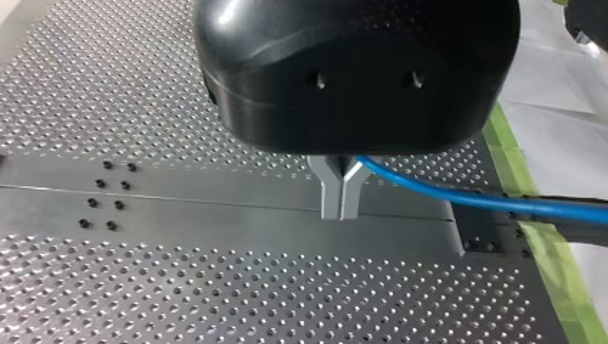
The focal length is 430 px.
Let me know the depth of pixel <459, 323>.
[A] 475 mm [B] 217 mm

A

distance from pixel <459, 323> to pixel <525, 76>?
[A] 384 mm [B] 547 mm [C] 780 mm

B

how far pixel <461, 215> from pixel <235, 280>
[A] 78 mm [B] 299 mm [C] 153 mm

B

